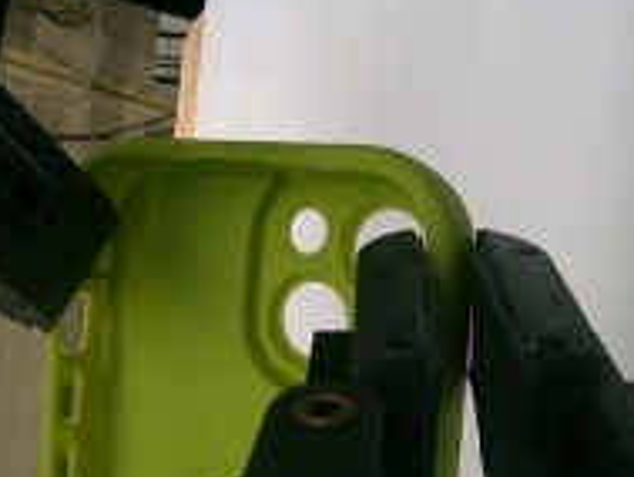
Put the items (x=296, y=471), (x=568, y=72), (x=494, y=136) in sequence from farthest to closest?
(x=494, y=136), (x=568, y=72), (x=296, y=471)

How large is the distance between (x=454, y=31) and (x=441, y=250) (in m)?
0.232

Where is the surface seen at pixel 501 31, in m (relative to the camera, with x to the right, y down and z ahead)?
(0.072, -0.080, 0.280)

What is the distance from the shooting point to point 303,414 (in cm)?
6.8

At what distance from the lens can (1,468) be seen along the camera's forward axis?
4.535 feet

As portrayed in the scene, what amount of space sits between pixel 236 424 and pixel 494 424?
0.171ft

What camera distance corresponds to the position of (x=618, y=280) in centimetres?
21.6

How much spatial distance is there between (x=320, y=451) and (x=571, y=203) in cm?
19.5

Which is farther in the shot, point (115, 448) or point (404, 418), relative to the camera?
point (115, 448)

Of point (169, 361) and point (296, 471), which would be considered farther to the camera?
point (169, 361)

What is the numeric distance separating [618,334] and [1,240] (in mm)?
172

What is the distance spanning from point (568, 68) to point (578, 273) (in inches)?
2.86

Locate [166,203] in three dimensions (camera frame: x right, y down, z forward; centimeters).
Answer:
(-2.4, -0.6, 12.2)

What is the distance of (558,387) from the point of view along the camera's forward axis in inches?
2.83

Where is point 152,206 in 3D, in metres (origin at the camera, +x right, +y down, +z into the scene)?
(-0.027, -0.005, 0.123)

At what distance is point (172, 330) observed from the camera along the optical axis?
124mm

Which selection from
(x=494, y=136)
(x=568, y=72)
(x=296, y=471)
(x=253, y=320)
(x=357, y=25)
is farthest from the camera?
(x=357, y=25)

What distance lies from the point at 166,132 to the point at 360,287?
1680 mm

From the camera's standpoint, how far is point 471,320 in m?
0.095

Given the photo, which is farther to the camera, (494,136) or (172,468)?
(494,136)

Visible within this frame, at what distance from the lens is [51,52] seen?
1.604m

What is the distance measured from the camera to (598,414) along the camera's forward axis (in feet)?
0.222

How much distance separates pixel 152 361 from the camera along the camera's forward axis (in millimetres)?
126
